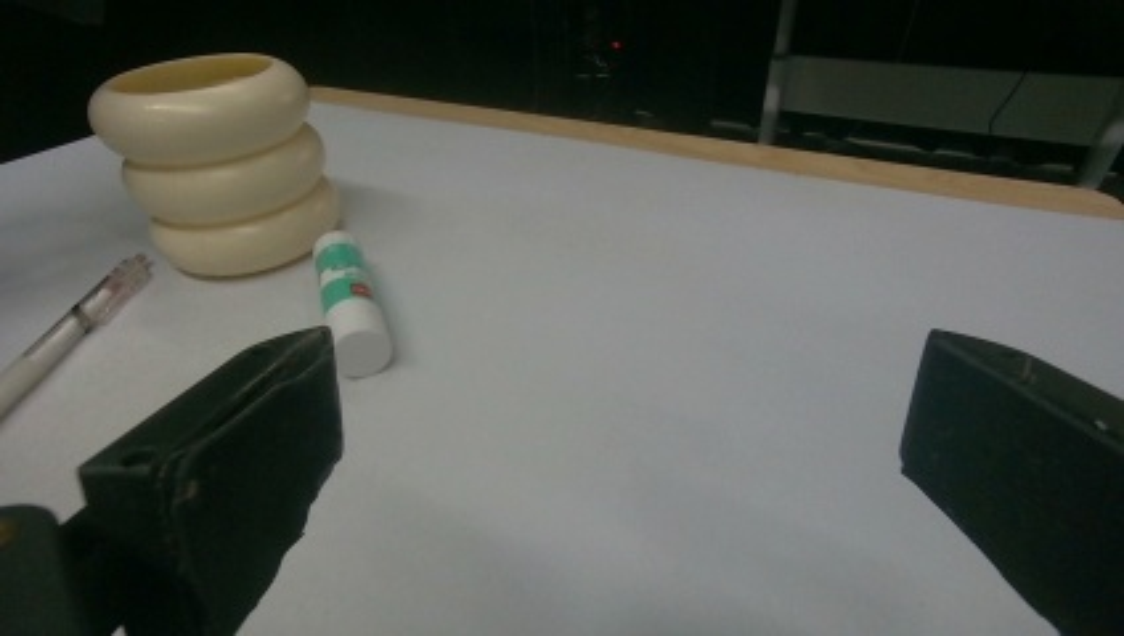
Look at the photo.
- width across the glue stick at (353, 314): 2.0 centimeters
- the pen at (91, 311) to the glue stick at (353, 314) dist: 15.2 centimeters
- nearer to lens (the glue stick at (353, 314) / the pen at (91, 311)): the glue stick
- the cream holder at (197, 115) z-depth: 26.5 centimeters
